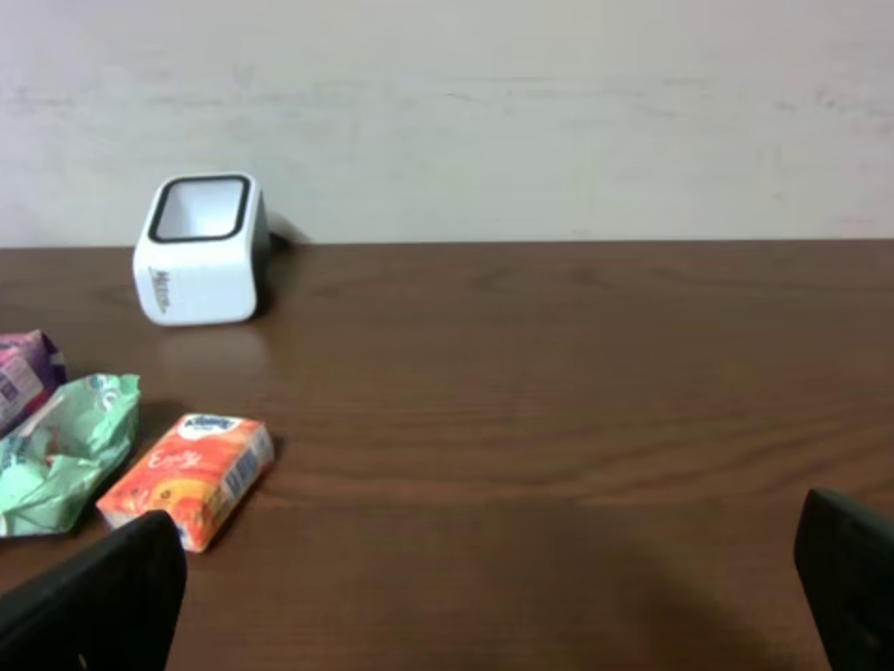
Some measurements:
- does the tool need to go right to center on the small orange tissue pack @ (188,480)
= nope
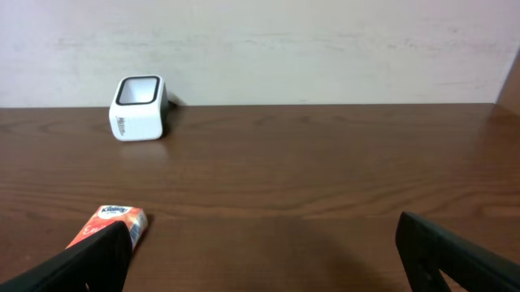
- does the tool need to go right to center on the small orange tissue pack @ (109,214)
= nope
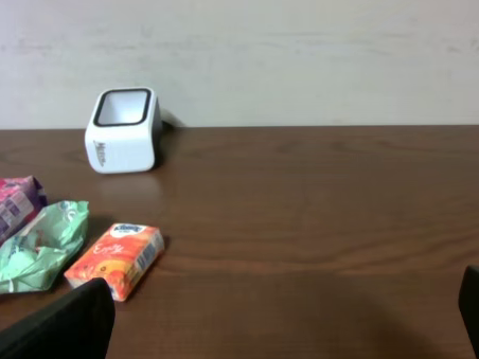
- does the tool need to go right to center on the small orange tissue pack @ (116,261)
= nope
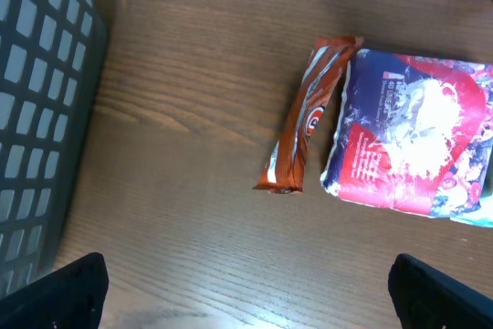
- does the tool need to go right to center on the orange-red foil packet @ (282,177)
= yep
